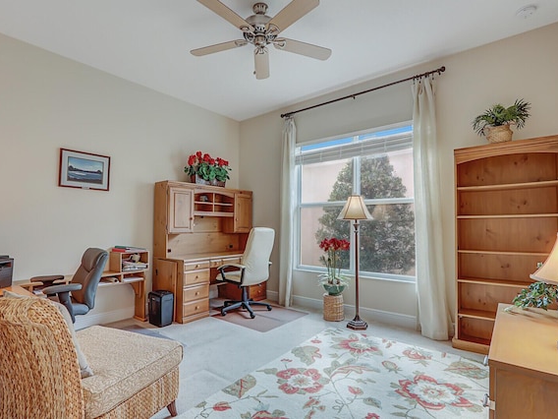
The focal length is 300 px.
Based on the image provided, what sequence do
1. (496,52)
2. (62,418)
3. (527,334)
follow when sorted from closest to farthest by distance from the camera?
(62,418), (527,334), (496,52)

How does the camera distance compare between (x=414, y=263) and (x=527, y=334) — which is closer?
(x=527, y=334)

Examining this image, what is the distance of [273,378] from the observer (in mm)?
2385

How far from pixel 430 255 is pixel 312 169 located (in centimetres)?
202

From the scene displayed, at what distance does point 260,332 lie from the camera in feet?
11.1

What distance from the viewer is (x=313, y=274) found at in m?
4.38

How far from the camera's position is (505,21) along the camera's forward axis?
2.78 metres

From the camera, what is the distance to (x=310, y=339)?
10.5ft

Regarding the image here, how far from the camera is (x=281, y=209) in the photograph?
4.62 metres

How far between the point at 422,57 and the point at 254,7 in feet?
6.63

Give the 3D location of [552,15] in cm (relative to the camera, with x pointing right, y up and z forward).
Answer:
(242, 172, 272)

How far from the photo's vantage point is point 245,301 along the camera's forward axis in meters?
4.11

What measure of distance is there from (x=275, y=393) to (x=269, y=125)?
3.93 metres

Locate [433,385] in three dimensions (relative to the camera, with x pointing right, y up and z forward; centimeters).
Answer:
(117, -133, 231)

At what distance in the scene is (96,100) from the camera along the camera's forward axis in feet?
11.6

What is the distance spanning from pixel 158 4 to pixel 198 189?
2325 mm

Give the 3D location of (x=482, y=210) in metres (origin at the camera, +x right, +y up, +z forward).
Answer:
(2.08, -0.01, 3.13)

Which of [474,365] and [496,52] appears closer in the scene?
[474,365]

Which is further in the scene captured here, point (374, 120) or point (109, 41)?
point (374, 120)

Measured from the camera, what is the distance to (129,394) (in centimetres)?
157

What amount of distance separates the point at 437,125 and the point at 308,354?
110 inches

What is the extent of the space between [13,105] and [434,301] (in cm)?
475

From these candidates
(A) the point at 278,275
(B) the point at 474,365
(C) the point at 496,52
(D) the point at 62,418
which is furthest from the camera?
(A) the point at 278,275
